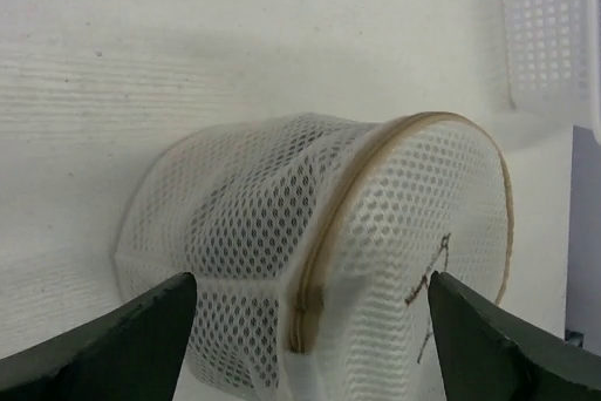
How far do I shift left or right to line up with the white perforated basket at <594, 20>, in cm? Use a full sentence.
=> The side-to-side move that centers the gripper on the white perforated basket at <594, 20> is 22.8 centimetres to the right.
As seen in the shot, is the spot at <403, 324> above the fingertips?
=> No.
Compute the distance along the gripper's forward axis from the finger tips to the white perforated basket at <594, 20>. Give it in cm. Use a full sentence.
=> Depth-wise, along the approach, the white perforated basket at <594, 20> lies in front of the fingers by 29.5 centimetres.
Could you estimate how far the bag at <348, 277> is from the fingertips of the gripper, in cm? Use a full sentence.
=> The distance from the fingertips to the bag at <348, 277> is 1.1 centimetres.
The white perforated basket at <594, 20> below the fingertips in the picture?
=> No.
